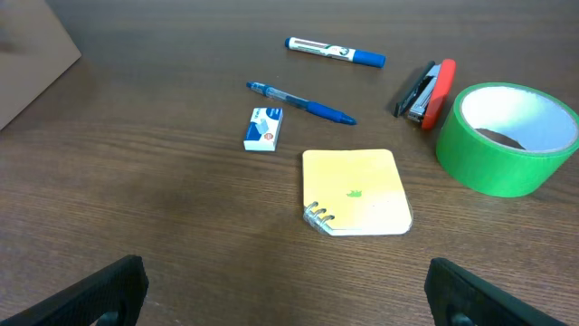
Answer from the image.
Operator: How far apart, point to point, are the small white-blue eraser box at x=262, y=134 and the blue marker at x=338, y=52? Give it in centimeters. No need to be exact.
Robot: ~18 centimeters
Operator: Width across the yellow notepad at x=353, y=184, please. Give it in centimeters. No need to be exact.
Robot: ~8 centimeters
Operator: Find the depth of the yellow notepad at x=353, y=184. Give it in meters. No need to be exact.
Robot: ~0.24 meters
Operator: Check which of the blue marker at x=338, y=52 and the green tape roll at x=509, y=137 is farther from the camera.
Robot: the blue marker
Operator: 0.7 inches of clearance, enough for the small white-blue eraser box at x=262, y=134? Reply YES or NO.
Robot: NO
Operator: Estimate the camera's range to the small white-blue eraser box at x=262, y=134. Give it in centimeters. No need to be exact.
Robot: ~29 centimeters
